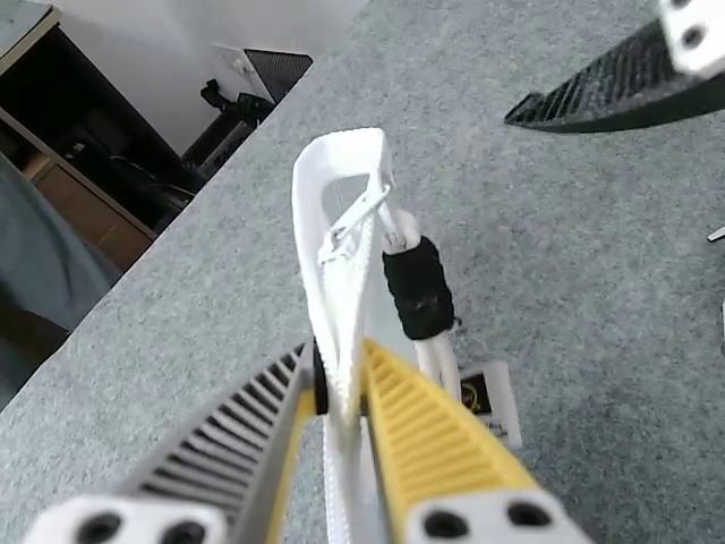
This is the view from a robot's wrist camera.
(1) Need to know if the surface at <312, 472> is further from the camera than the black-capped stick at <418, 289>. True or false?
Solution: true
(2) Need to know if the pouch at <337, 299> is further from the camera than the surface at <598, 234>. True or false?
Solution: false
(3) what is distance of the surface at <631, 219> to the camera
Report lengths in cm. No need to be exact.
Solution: ~37 centimeters
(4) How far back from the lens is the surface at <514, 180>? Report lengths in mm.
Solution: ~424 millimeters
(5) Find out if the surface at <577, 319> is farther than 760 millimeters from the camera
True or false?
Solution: false
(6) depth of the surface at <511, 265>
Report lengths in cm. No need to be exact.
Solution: ~39 centimeters
